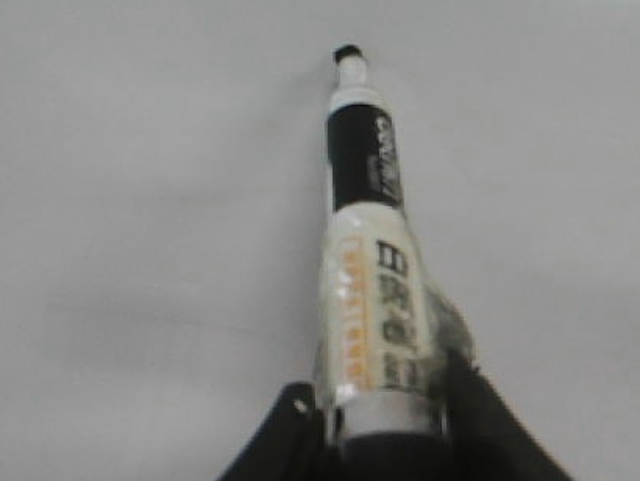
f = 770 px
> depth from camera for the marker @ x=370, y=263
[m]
Approximately 0.120m.
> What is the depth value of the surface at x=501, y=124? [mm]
Around 183mm.
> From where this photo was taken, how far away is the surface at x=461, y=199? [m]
I'd estimate 0.187m.
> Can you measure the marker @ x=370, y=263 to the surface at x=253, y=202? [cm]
That's roughly 8.3cm.
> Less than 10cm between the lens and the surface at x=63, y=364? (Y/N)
N
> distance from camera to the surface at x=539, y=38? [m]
Close to 0.179m.
